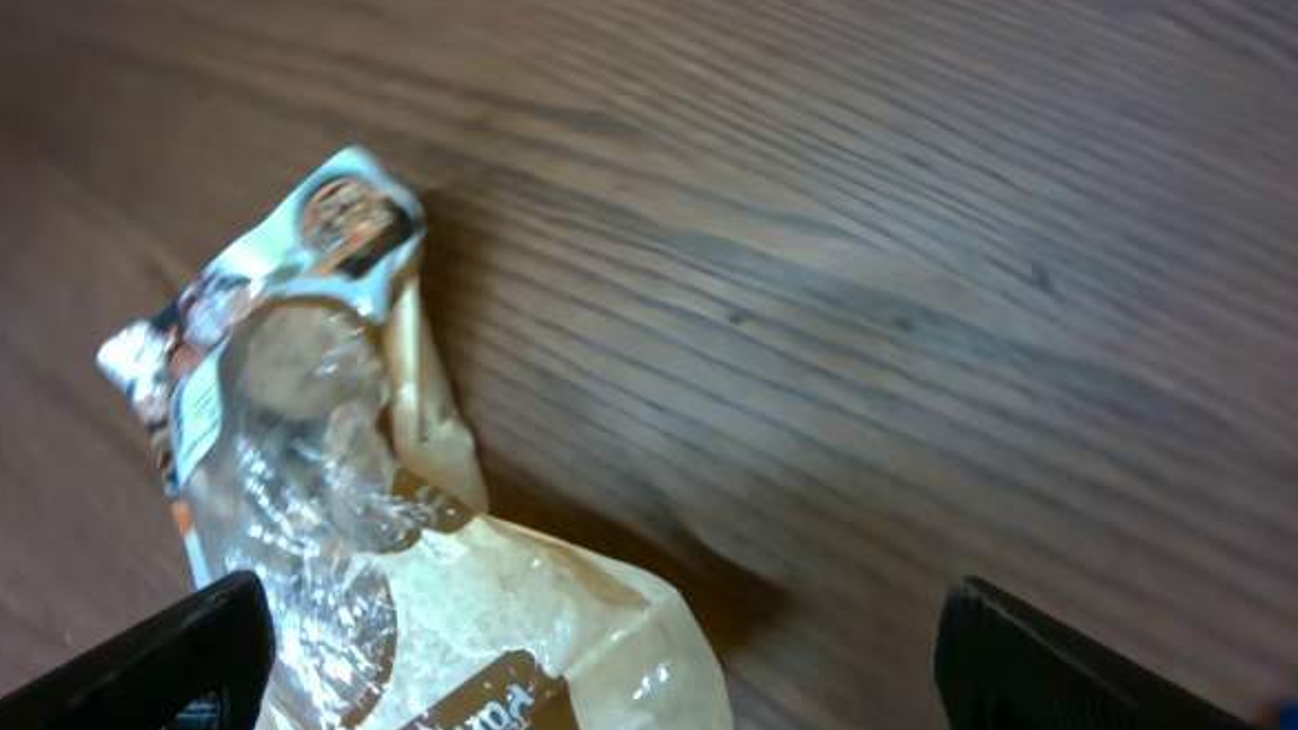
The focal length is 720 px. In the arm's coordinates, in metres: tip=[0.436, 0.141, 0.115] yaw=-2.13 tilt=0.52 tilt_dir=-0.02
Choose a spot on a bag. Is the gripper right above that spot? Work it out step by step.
Bag: pixel (475, 637)
Where the gripper would land: (718, 473)
Error right in the image ≈ -0.055 m
Error up in the image ≈ -0.038 m
Image right, in the arm's axes = (cos(yaw), sin(yaw)) = (cos(-2.13), sin(-2.13)) = (-0.531, -0.848)
Image up, in the arm's axes = (-sin(yaw), cos(yaw)) = (0.848, -0.531)
Move = error right * image right + error up * image up = -0.055 * (-0.531, -0.848) + (-0.038) * (0.848, -0.531) = (-0.003, 0.067) m
Target = tip + move = (0.436, 0.141) + (-0.003, 0.067) = (0.433, 0.208) m
Distance to move = sqrt((-0.003)^2 + 0.067^2) = 0.067 m
Lined up (within 0.02 m)? 0.067 >= 0.02, so no
